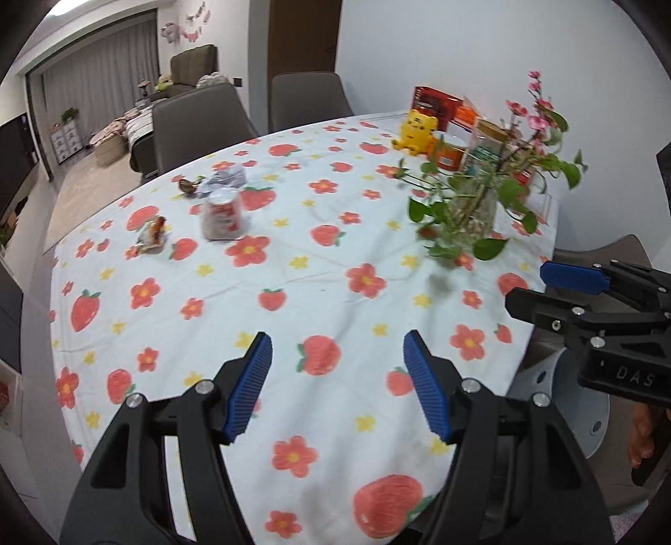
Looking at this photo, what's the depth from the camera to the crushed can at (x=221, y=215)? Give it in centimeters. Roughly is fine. 35cm
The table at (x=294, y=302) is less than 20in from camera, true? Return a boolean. true
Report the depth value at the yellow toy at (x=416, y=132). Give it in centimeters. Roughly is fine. 62cm
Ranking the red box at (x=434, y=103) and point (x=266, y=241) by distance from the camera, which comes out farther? the red box at (x=434, y=103)
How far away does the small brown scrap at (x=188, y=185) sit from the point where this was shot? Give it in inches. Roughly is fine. 17in
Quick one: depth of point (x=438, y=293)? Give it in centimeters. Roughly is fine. 35cm
